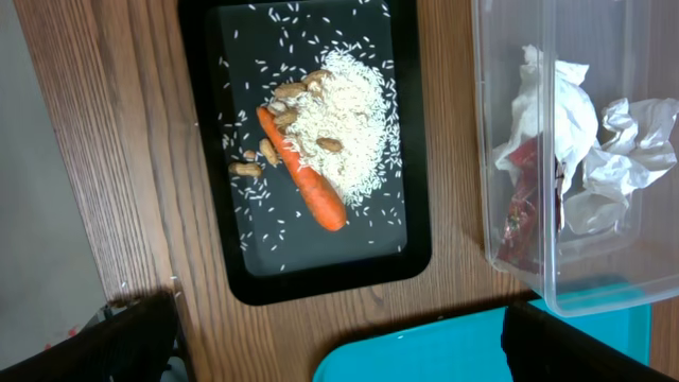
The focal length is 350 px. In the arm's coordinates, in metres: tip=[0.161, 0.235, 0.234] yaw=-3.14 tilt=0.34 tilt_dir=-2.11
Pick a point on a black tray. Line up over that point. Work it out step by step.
Black tray: at (418, 126)
Spot straight below the gripper: (294, 187)
Gap right in the picture ≈ 0.120 m
Gap up in the picture ≈ 0.058 m
Picture right, in the arm's axes = (cos(yaw), sin(yaw)) = (cos(-3.14), sin(-3.14)) = (-1.000, -0.002)
Picture up, in the arm's axes = (-sin(yaw), cos(yaw)) = (0.002, -1.000)
Move = gap right × picture right + gap up × picture up = 0.120 × (-1.000, -0.002) + 0.058 × (0.002, -1.000) = (-0.120, -0.058) m
New position = tip + move = (0.161, 0.235) + (-0.120, -0.058) = (0.041, 0.177) m
Distance to move = √((-0.120)² + (-0.058)²) = 0.133 m
Lined up before moving (within 0.02 m)? 0.133 ≥ 0.02, so no
